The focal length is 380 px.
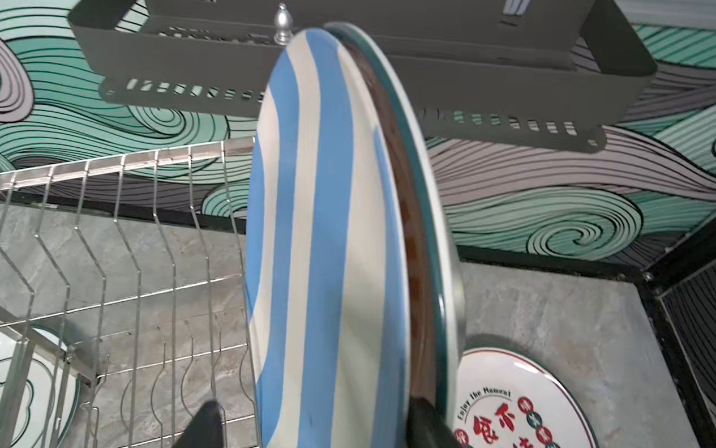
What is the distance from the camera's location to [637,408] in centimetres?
53.6

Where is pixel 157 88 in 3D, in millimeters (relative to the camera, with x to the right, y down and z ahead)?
(-150, -95, 265)

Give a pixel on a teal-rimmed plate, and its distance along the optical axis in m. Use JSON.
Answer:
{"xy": [419, 196], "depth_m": 0.095}

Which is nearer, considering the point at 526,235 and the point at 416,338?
the point at 416,338

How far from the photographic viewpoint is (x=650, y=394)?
54.7 cm

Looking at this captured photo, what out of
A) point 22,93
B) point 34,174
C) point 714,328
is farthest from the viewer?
point 714,328

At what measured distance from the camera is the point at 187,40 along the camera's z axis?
0.233 metres

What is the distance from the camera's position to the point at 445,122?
0.283m

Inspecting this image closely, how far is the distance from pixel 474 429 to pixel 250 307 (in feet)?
1.253

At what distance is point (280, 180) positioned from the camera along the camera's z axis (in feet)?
0.609

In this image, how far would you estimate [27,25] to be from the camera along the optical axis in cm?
39.3

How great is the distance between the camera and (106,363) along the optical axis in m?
0.477

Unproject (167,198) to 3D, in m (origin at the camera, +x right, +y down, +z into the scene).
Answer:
(-0.326, -0.041, 0.615)

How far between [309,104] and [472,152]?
0.408m

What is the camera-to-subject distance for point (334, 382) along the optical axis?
0.445 feet

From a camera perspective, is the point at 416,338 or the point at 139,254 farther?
the point at 139,254

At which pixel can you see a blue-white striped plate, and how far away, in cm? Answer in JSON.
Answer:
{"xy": [320, 250], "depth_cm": 15.0}

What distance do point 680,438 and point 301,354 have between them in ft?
1.884

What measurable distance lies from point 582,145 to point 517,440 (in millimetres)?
354
